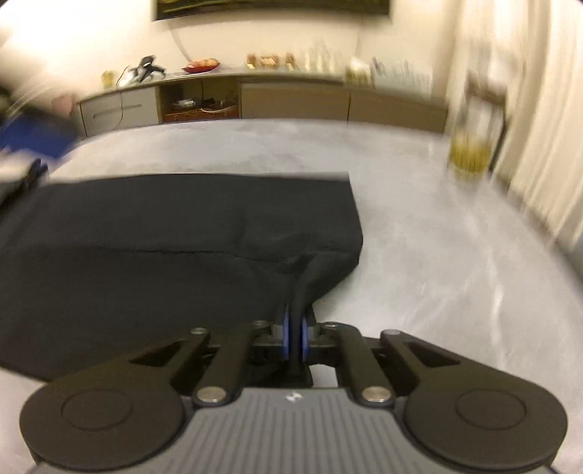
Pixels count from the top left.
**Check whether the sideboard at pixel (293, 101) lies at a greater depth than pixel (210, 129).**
yes

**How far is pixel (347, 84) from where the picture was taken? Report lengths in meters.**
Somewhere near 1.357 m.

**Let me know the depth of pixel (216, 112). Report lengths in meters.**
1.504 m from the camera.

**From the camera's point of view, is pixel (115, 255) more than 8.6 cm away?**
yes

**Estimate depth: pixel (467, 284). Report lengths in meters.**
About 0.208 m.

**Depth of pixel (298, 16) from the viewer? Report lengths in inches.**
That's 53.0 in.

